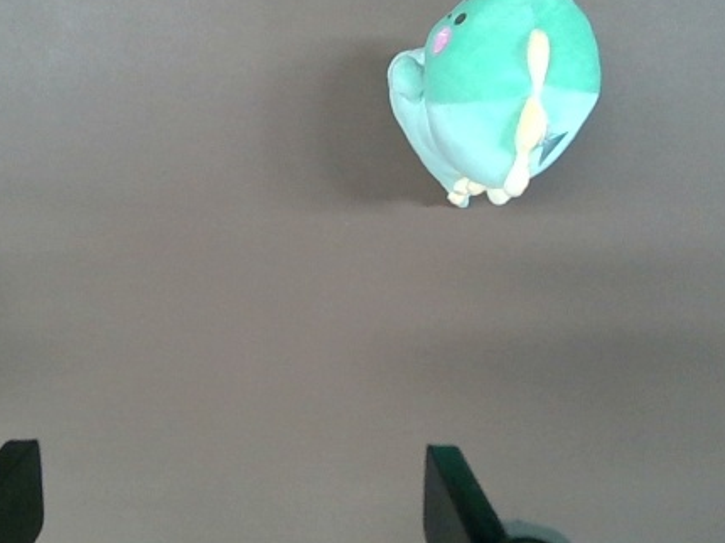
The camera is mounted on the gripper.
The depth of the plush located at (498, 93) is 371 millimeters.
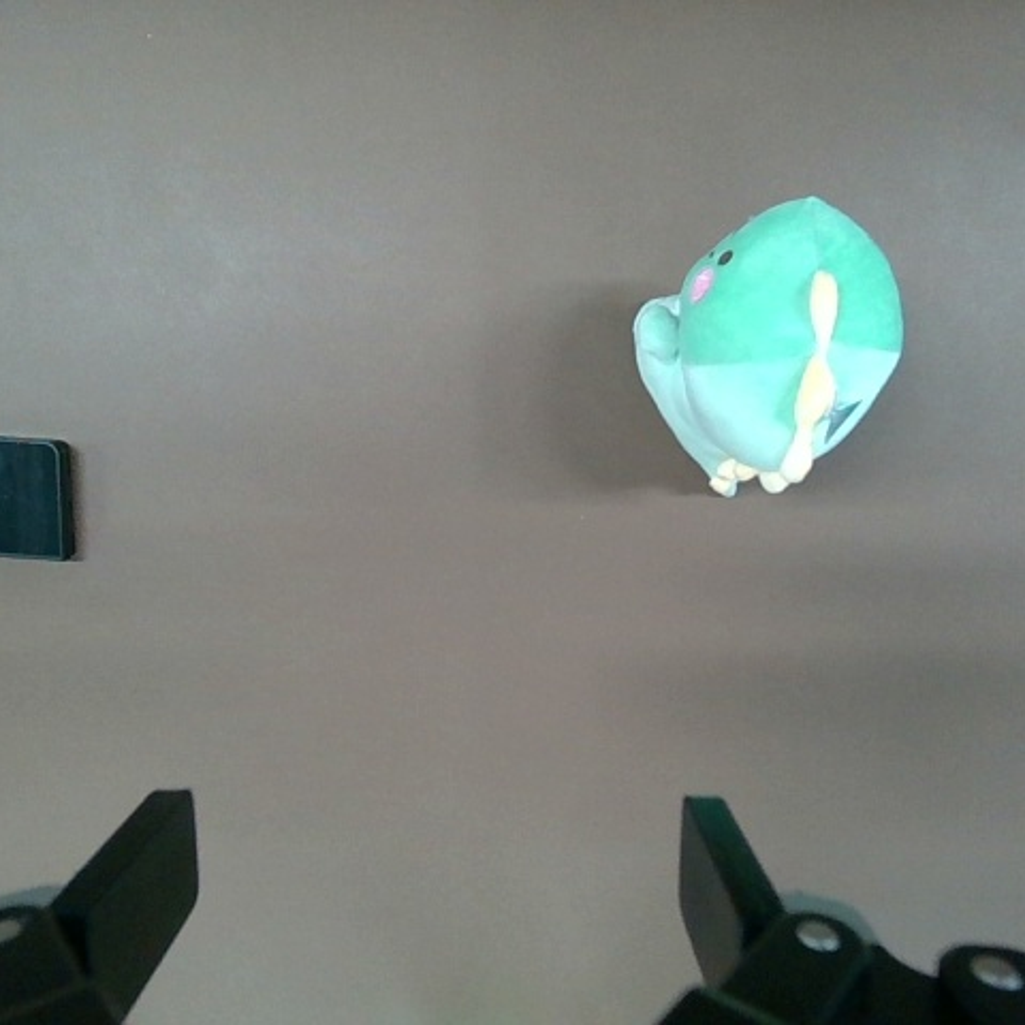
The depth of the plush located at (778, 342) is 370 millimeters.
